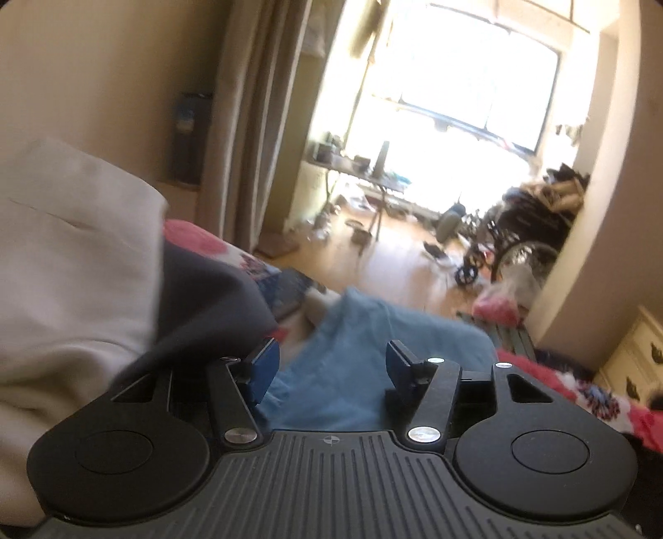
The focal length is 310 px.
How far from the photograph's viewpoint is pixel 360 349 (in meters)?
0.267

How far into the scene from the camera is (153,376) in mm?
78

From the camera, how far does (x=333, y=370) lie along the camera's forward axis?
235mm

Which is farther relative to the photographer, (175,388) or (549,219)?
(549,219)

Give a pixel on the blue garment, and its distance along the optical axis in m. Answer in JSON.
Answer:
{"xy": [373, 364], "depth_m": 0.255}

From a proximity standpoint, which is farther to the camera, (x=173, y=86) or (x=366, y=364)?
(x=173, y=86)

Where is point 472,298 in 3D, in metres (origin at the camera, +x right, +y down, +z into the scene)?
(0.763, 0.158, 1.627)

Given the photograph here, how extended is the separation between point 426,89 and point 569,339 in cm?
212.9

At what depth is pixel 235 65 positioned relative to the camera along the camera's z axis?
0.883 meters

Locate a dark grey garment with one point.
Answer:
(206, 307)

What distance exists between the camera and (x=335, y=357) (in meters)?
0.250

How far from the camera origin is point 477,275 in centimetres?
169.9

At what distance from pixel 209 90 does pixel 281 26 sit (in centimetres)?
37.2

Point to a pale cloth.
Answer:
(71,265)

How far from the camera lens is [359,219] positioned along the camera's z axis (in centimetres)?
218.8

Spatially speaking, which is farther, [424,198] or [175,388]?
[424,198]

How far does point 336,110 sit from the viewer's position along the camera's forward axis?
1.630m

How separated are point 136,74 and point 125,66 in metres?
0.054

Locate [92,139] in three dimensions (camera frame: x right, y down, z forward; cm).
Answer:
(-77.3, -41.3, 68.4)

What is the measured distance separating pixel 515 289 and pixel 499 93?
1807 mm
